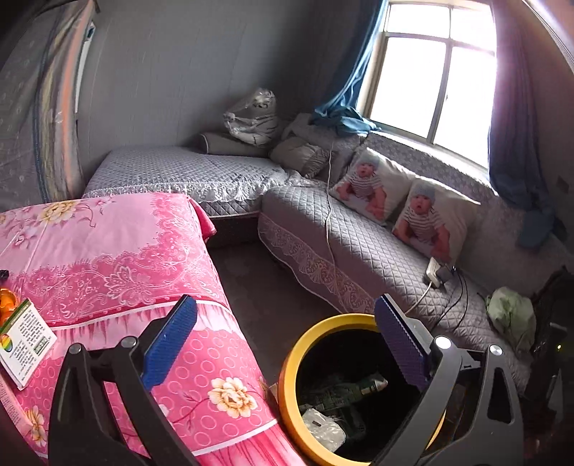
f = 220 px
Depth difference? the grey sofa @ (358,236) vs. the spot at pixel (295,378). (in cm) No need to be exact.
roughly 63 cm
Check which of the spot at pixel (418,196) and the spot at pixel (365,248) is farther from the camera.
the spot at pixel (418,196)
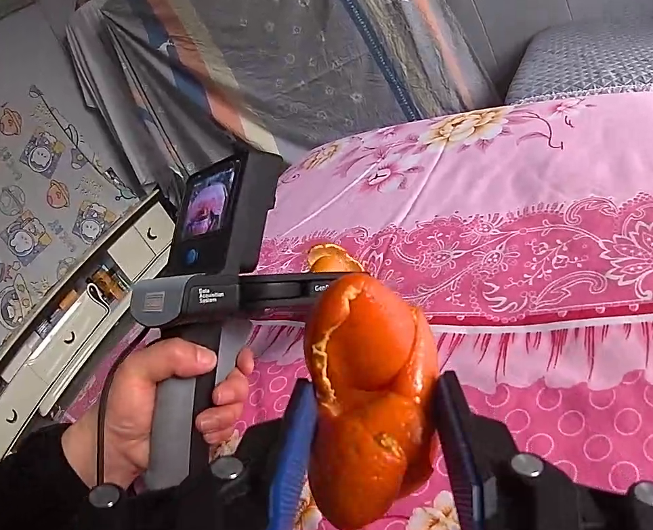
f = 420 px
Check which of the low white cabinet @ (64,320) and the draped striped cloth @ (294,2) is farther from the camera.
the low white cabinet
